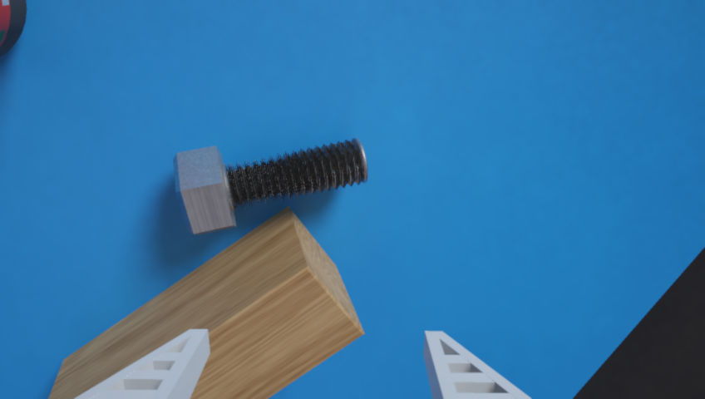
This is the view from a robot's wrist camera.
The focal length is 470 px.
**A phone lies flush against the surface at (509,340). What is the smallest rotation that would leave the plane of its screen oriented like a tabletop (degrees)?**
0 degrees

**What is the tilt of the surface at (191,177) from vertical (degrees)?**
30 degrees

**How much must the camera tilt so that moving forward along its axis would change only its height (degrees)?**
29 degrees

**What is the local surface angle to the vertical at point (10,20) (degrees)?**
1 degree

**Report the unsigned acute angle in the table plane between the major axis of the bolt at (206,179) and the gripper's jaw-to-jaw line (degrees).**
7 degrees

